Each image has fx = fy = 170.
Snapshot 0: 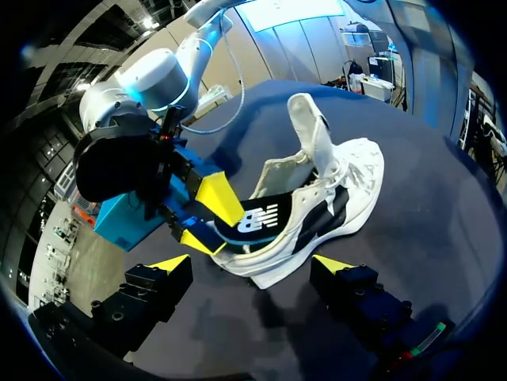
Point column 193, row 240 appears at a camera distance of 5.4 inches.
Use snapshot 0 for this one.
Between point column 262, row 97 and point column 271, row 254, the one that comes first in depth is point column 271, row 254.
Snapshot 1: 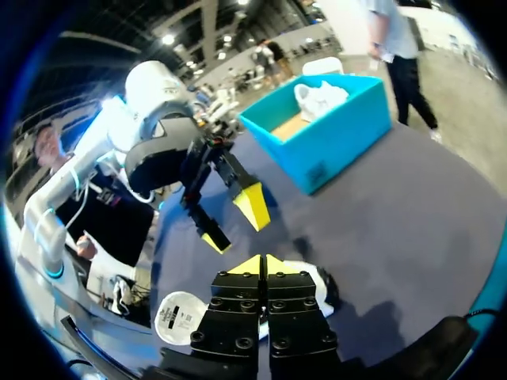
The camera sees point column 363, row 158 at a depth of 12.7 inches.
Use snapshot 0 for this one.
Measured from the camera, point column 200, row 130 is 28.8 inches away.
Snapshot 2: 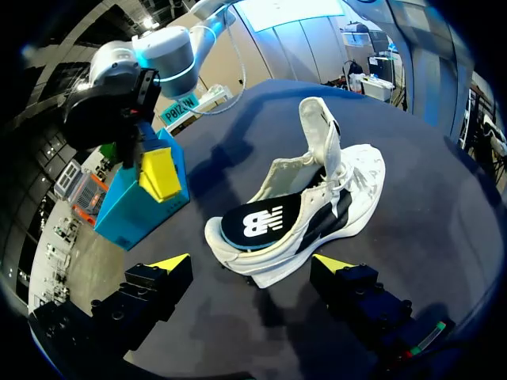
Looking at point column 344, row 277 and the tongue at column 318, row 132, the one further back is the tongue at column 318, row 132.
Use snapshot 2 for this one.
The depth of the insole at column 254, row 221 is 7.0 inches.
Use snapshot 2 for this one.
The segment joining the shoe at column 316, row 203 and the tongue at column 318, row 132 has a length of 3.0 inches.
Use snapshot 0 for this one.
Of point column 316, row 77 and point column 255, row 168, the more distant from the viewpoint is point column 316, row 77.
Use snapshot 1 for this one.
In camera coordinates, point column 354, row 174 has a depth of 12.3 inches.
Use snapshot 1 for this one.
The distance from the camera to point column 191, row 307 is 6.6 inches.
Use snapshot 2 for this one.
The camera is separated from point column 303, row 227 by 6.3 inches.
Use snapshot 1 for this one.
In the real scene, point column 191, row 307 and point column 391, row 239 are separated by 12.1 inches, point to point.
